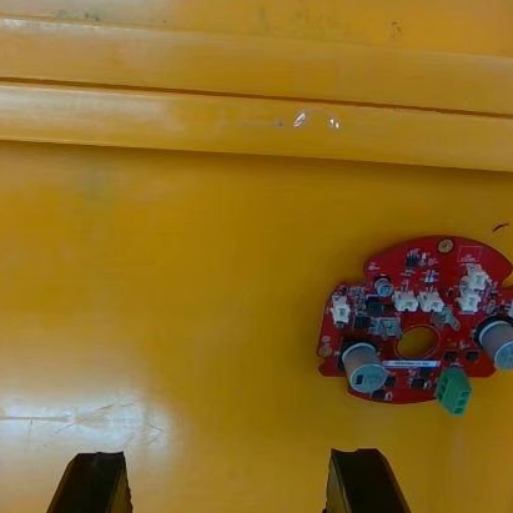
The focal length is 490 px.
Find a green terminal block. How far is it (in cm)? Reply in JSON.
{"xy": [454, 390], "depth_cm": 22.3}
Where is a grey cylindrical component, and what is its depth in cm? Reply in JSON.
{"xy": [362, 367], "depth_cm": 20.6}
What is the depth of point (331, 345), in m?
0.219
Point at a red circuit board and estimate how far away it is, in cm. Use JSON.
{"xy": [442, 265], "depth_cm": 20.6}
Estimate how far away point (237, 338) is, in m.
0.222
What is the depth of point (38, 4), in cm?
17.8
